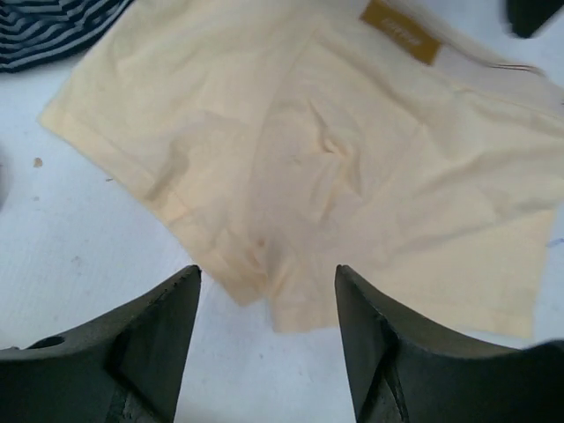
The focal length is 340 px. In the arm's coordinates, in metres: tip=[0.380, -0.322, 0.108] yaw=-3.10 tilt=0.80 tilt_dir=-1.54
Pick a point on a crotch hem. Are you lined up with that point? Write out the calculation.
Crotch hem: at (265, 256)
Going straight down, the gripper lands at: (272, 243)
Offset right in the image: about -0.004 m
Offset up in the image: about -0.009 m
Image right, in the arm's axes = (cos(yaw), sin(yaw)) = (cos(-3.10), sin(-3.10)) = (-0.999, -0.042)
Image up, in the arm's axes = (-sin(yaw), cos(yaw)) = (0.042, -0.999)
Move = offset right * image right + offset up * image up = -0.004 * (-0.999, -0.042) + (-0.009) * (0.042, -0.999) = (0.004, 0.009) m
New position = tip + move = (0.380, -0.322) + (0.004, 0.009) = (0.384, -0.313) m
Distance to move = sqrt(0.004^2 + 0.009^2) = 0.010 m
Lined up (within 0.02 m)? 0.010 < 0.02, so yes
